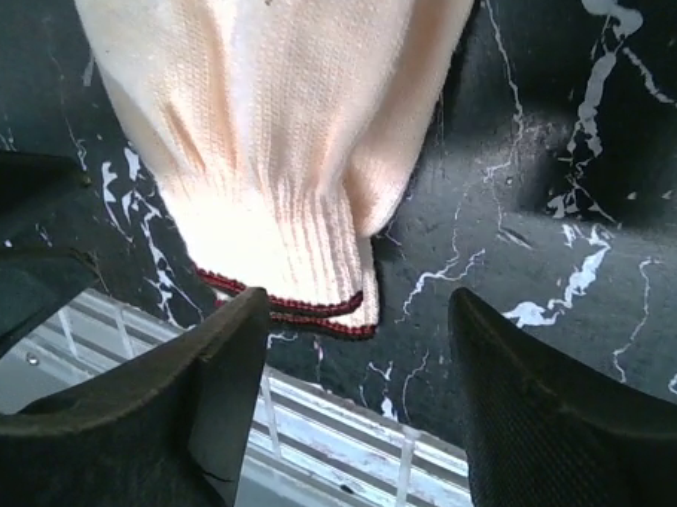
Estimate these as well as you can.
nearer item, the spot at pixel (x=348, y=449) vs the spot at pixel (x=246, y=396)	The spot at pixel (x=246, y=396).
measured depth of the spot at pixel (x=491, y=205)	0.17 m.
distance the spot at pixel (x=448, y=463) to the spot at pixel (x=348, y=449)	0.05 m.
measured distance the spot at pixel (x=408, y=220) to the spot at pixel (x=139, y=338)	0.19 m.
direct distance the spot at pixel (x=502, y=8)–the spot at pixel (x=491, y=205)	0.06 m.
